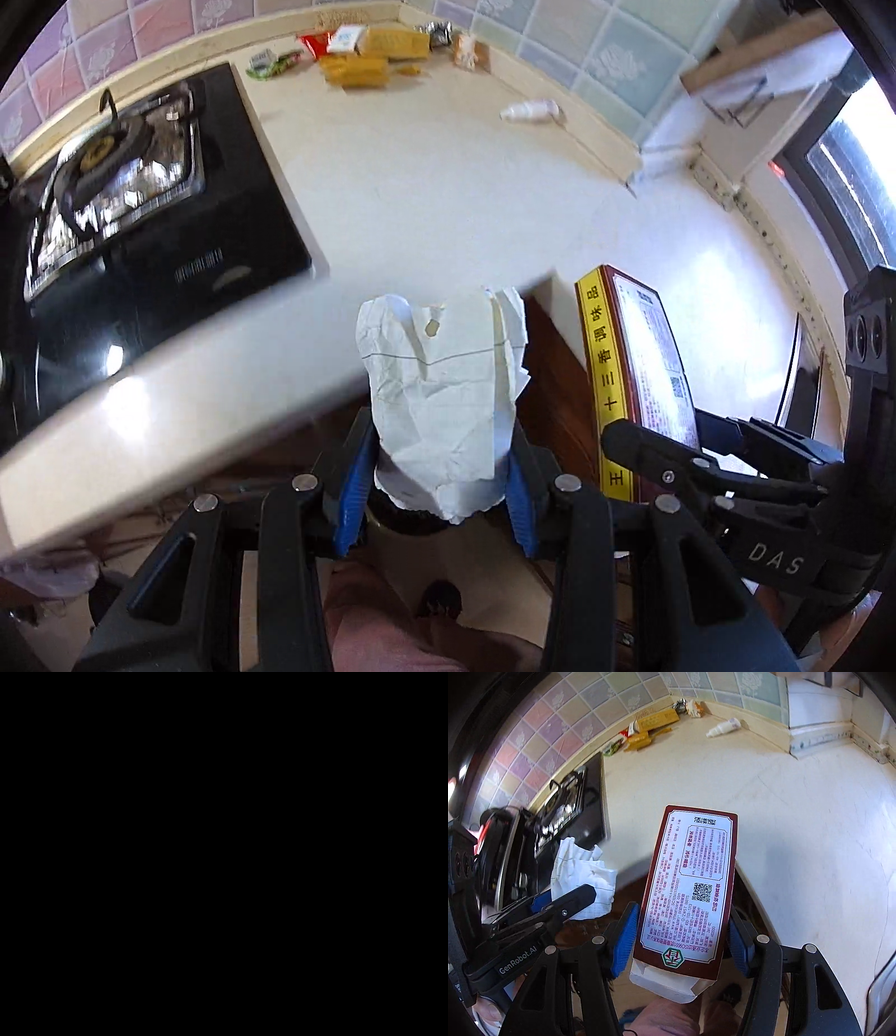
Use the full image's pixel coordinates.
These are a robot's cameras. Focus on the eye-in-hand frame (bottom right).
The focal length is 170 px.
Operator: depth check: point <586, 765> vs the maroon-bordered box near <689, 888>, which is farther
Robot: Point <586, 765>
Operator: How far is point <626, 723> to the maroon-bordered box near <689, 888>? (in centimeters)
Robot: 61.4 centimeters
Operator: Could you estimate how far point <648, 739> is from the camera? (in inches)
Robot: 11.9 inches
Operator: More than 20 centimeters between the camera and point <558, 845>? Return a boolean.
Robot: True
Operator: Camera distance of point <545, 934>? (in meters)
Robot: 0.081 meters
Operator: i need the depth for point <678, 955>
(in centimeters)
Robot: 8.6 centimeters
